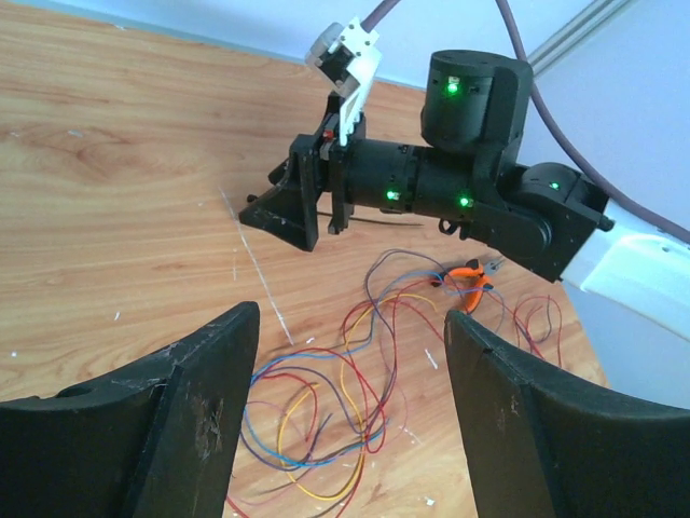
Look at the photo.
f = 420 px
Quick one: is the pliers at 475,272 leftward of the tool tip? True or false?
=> False
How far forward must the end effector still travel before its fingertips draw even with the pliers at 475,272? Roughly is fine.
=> Around 27cm
